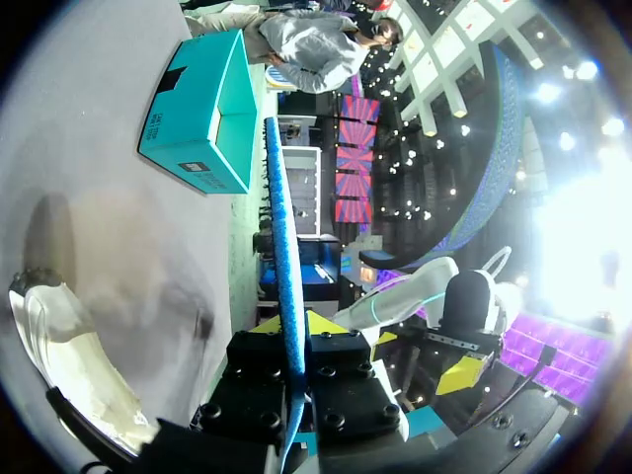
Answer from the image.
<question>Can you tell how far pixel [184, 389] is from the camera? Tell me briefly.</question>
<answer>Pixel [184, 389] sits 0.34 meters from the camera.</answer>
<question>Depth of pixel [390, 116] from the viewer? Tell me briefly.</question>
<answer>Pixel [390, 116] appears at a camera distance of 6.03 meters.</answer>
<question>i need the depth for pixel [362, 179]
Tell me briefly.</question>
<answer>Relative to the camera, pixel [362, 179] sits at a depth of 6.55 meters.</answer>
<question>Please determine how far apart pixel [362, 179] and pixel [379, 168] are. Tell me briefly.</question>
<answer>Taking depth into account, pixel [362, 179] and pixel [379, 168] are 0.74 meters apart.</answer>
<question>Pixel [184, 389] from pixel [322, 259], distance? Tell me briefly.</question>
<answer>The Euclidean distance from pixel [184, 389] to pixel [322, 259] measures 6.18 meters.</answer>
